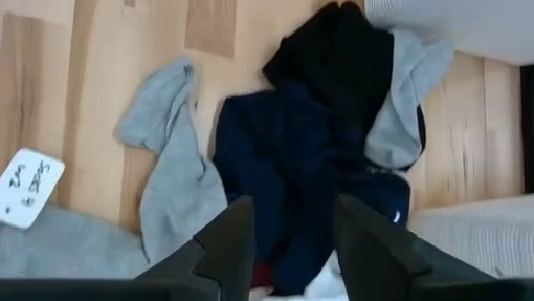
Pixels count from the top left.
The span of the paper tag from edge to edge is 35 millimeters.
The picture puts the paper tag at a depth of 226 millimeters.
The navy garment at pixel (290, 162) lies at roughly 286 millimeters from the camera.
